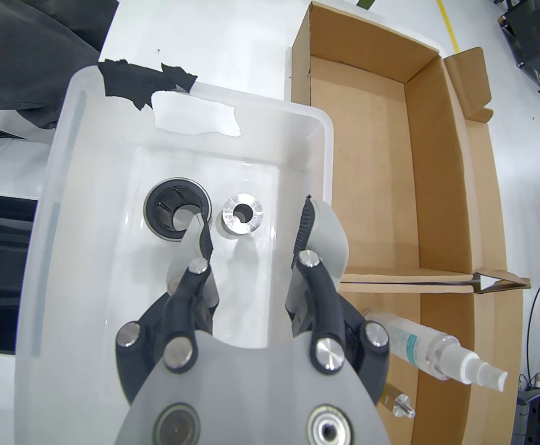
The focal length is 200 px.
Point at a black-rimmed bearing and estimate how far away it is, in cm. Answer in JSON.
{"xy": [171, 204], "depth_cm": 19.0}
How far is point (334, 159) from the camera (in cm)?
27.4
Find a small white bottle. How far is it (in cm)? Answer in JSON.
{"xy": [433, 351], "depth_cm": 16.2}
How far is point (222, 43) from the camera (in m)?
0.269
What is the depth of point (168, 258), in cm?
21.6
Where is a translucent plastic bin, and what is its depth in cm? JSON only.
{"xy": [96, 266], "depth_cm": 19.2}
